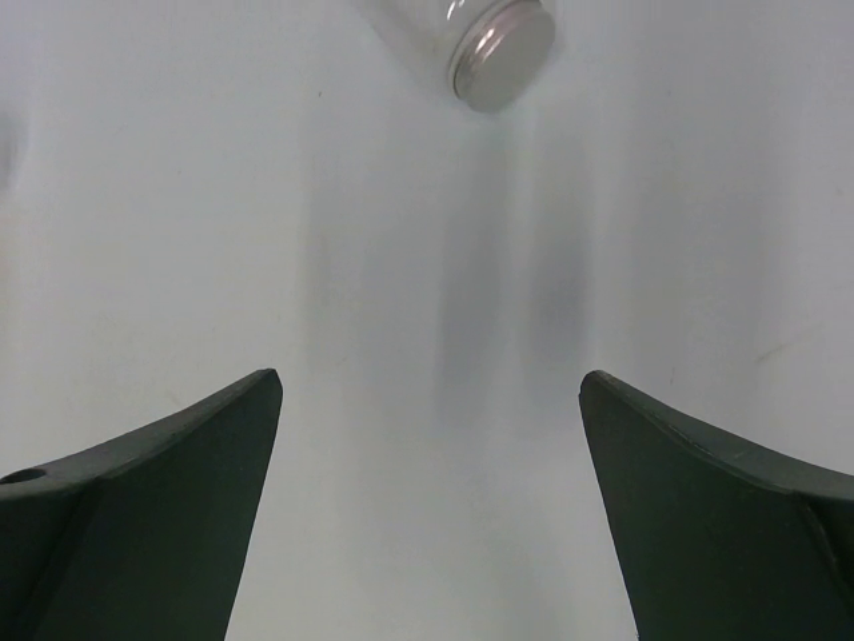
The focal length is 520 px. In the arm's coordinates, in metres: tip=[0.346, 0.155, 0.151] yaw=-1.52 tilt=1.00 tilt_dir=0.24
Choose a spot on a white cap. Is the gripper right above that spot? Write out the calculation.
White cap: pixel (502, 52)
Where the gripper would land: (504, 375)
Error right in the image ~ 0.009 m
Error up in the image ~ 0.146 m
Image right, in the arm's axes = (cos(yaw), sin(yaw)) = (cos(-1.52), sin(-1.52)) = (0.051, -0.999)
Image up, in the arm's axes = (-sin(yaw), cos(yaw)) = (0.999, 0.051)
Move = error right * image right + error up * image up = 0.009 * (0.051, -0.999) + 0.146 * (0.999, 0.051) = (0.146, -0.002) m
New position = tip + move = (0.346, 0.155) + (0.146, -0.002) = (0.492, 0.153) m
Distance to move = sqrt(0.146**2 + (-0.002)**2) = 0.146 m
Lined up (within 0.02 m)? 0.146 >= 0.02, so no
